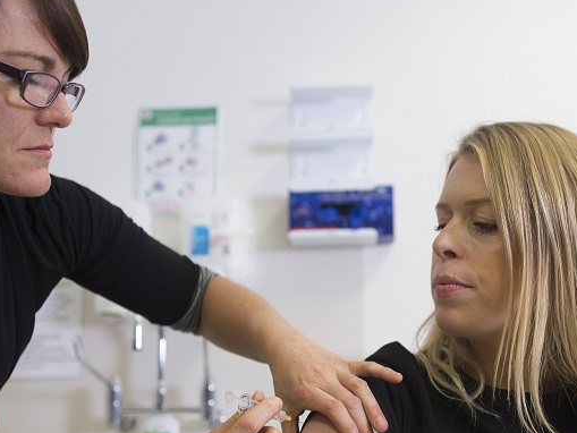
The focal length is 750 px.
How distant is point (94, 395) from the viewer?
2130 mm

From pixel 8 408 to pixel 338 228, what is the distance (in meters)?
1.08

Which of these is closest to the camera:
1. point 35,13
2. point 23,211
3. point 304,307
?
point 35,13

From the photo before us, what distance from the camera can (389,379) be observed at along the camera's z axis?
104cm

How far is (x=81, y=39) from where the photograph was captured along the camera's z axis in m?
1.04

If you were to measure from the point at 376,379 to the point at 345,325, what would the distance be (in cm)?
101

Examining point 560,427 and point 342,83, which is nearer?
point 560,427

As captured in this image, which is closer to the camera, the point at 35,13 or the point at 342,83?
the point at 35,13

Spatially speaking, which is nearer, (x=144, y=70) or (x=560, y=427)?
(x=560, y=427)

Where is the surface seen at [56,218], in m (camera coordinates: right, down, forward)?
(-0.38, 0.00, 1.25)

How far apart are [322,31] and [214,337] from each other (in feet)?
3.99

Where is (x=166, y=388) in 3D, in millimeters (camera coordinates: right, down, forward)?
(-344, 483, 2092)

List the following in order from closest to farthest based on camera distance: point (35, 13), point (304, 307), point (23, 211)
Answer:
point (35, 13), point (23, 211), point (304, 307)

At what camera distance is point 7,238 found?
1.18 meters

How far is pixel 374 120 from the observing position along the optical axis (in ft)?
7.18

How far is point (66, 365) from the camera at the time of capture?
2146 mm

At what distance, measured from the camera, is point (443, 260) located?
1125 mm

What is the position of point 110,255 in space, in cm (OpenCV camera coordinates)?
(-31, 7, 133)

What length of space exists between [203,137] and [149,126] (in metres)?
0.17

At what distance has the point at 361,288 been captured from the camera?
2.09m

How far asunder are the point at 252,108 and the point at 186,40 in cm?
31

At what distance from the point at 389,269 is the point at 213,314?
0.85m

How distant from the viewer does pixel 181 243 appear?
7.00 ft
